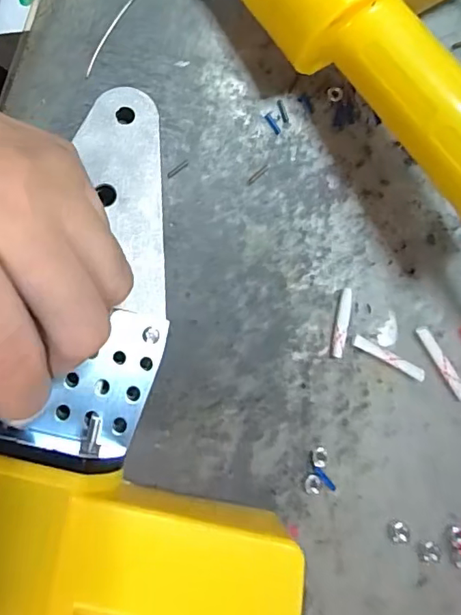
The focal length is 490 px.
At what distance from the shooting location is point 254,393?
8.89 inches

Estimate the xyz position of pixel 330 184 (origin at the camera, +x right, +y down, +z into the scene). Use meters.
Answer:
(0.043, -0.058, 0.225)

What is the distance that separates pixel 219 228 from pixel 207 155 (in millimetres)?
33

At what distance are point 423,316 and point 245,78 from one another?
5.05 inches

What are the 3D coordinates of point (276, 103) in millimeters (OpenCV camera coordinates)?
(22, -95, 218)

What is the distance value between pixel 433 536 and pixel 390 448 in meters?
0.034

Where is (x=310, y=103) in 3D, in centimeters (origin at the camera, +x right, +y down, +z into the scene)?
(3.7, -9.5, 22.0)

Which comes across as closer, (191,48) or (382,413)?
(191,48)

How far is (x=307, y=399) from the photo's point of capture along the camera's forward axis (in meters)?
0.231

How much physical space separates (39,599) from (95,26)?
209 mm

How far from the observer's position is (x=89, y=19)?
196 millimetres

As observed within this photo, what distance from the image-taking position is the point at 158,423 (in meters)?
0.220

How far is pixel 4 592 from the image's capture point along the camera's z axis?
15.9 cm

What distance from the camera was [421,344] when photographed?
0.779ft

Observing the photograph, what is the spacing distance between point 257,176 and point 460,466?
14.1 centimetres

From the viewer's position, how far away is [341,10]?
0.540 feet

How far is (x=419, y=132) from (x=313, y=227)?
0.061 m

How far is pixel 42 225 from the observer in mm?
131

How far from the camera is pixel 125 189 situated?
0.623ft
